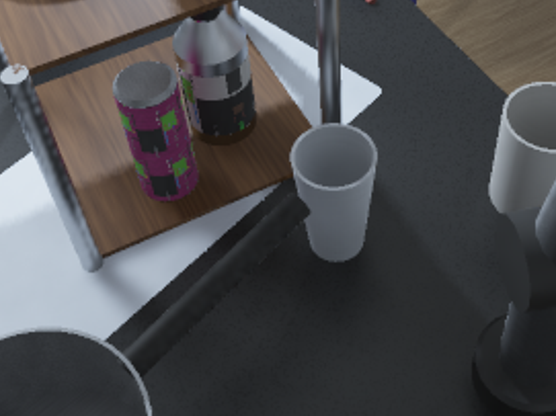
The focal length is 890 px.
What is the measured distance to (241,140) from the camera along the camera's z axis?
85.2cm

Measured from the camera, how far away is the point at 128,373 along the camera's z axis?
2.096 ft

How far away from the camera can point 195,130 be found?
0.85 m

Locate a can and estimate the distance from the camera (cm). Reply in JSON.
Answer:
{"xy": [156, 130], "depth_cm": 73.2}

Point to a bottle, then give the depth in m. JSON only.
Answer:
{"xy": [216, 76], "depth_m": 0.775}

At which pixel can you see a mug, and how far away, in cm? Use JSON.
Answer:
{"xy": [542, 126], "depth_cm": 78.0}

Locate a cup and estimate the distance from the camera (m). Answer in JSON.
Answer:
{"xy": [335, 208], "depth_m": 0.696}

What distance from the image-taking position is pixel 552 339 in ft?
1.96
